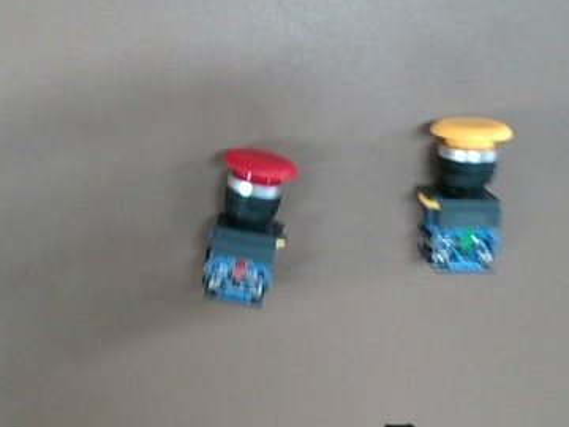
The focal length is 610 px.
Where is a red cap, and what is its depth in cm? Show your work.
Pixel: (256, 165)
Edges: (223, 157), (293, 177)
Size in the image = √((293 - 223)² + (177 - 157)²) = 73 px
Actual size ≈ 3.7 cm
Distance from the camera = focal length · actual size / size in the image = 610 · 3.7 / 73 = 30.9 cm
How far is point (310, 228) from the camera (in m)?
0.341
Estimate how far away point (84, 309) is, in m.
0.352
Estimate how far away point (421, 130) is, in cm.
32.7
